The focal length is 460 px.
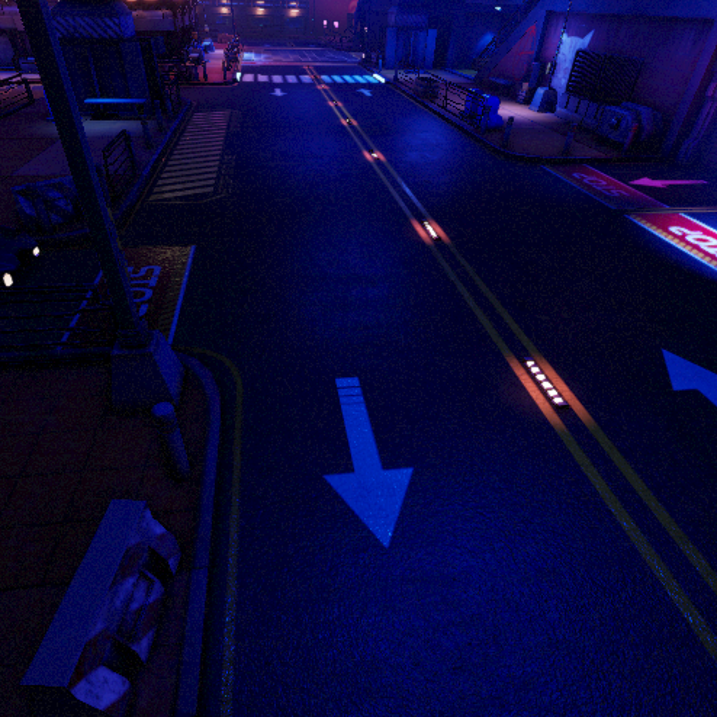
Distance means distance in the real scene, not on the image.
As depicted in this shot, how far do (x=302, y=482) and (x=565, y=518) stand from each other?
3088 millimetres

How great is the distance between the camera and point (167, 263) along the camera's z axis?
33.3ft

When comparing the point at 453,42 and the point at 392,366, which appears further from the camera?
the point at 453,42

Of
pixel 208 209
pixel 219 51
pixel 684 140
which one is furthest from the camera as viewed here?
pixel 219 51

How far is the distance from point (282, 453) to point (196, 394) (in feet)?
5.22

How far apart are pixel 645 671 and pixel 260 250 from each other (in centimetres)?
990

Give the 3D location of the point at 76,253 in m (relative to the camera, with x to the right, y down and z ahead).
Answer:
(-6.38, -2.35, 10.34)

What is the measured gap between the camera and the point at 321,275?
1004cm

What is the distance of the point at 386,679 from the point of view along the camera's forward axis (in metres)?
3.88

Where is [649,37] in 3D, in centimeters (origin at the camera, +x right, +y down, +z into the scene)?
(1158, -1278, 2005)

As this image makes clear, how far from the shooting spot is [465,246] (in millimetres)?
11644

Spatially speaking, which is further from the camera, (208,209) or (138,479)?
(208,209)

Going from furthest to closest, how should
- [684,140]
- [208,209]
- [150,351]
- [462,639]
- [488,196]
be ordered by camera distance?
[684,140] > [488,196] > [208,209] > [150,351] > [462,639]

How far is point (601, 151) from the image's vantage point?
19.3m

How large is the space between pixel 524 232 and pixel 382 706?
11459 millimetres

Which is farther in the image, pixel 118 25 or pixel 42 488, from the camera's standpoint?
pixel 118 25

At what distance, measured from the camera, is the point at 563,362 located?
7.90m

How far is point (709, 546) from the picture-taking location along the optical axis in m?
5.19

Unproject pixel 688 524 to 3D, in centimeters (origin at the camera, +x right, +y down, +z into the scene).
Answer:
(378, 193, 541)

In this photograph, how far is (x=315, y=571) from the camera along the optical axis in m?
4.64

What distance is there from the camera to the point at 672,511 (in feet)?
18.2

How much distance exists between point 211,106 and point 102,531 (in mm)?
26717

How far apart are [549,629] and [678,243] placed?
456 inches
